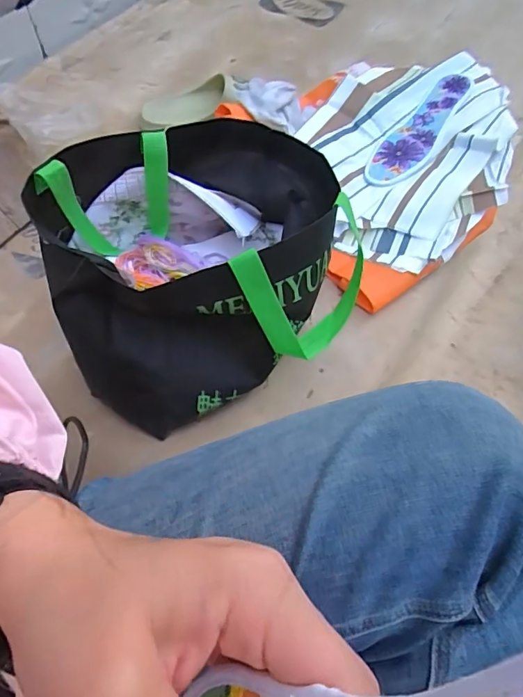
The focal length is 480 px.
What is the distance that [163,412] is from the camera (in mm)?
507

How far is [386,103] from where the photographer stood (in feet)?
2.357

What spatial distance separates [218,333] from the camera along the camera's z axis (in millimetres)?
469

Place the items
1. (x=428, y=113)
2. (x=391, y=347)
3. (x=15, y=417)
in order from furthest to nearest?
(x=428, y=113)
(x=391, y=347)
(x=15, y=417)

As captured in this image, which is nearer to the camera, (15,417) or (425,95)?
(15,417)

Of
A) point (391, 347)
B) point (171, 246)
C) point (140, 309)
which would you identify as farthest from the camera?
point (391, 347)

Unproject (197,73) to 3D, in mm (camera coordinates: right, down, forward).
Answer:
(-118, -506, 886)

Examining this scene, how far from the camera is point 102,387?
0.498 m

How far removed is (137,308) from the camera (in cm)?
43.9

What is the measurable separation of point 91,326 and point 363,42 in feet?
2.856

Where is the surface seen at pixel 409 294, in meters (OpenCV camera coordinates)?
(0.192, -0.070, 0.623)

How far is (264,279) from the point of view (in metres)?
0.408

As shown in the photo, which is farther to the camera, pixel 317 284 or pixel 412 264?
pixel 412 264

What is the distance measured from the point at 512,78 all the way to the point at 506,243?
0.350m

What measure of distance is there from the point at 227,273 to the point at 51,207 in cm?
20.3

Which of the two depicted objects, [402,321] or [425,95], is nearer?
[402,321]

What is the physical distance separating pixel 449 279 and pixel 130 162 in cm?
48.0

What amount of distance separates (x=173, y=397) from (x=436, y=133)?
1.751 feet

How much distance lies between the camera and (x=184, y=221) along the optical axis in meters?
0.555

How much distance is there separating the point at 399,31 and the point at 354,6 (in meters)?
0.109

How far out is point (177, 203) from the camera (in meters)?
0.527

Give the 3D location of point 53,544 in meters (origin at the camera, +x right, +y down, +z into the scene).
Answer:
(-0.068, 0.064, 0.158)

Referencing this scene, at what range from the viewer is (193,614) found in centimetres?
13.5
